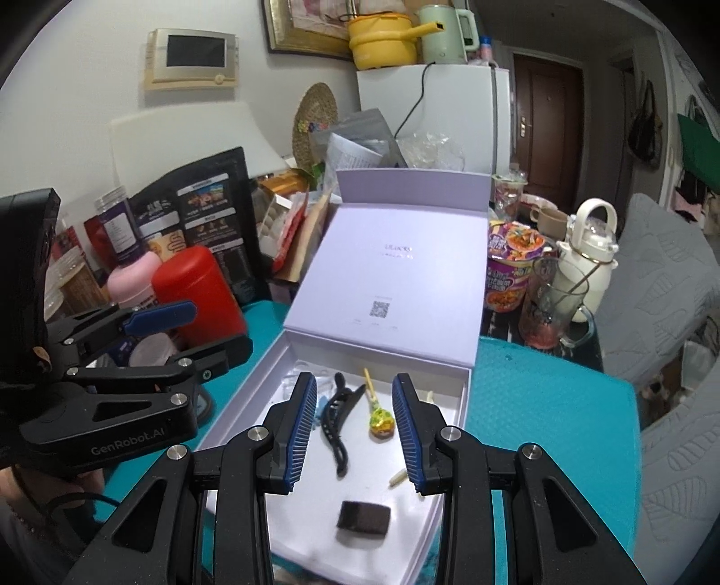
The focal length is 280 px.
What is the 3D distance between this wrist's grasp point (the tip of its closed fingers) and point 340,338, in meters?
0.173

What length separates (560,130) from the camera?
6.982 ft

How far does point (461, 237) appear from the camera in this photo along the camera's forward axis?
325 millimetres

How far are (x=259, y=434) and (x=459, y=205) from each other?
37.1 centimetres

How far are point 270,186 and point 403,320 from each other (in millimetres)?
430

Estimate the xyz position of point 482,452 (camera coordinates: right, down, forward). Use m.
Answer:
(0.037, 0.042, 0.066)

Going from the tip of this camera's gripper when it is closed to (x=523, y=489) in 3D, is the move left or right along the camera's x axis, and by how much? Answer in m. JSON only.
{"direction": "right", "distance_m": 0.043}

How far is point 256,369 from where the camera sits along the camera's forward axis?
289 millimetres

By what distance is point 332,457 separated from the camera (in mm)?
253

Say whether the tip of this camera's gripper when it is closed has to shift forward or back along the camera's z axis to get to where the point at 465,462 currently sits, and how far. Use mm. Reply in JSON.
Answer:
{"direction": "back", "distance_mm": 67}

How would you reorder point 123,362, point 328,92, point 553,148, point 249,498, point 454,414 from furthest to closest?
point 553,148, point 328,92, point 123,362, point 454,414, point 249,498

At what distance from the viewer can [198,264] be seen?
309mm

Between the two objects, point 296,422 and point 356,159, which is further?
point 356,159

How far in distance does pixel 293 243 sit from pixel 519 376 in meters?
0.367

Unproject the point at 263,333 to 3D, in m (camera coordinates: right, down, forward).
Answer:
(-0.138, 0.040, 0.405)

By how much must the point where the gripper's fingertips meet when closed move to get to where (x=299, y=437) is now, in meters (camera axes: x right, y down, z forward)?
(-0.018, 0.004, -0.051)

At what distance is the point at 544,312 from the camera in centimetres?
29.0

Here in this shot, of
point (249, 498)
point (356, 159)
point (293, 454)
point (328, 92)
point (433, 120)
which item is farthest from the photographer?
point (433, 120)

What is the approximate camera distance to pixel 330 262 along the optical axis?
0.359 metres

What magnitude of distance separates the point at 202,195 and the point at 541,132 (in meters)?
3.761

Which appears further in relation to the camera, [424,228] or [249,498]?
[424,228]

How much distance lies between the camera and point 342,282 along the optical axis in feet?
1.106

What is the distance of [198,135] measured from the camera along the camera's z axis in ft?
1.386

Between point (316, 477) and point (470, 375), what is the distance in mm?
183

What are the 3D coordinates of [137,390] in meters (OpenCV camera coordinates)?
(-0.095, 0.037, 0.091)

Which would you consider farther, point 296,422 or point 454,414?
point 454,414

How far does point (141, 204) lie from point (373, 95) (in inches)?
31.31
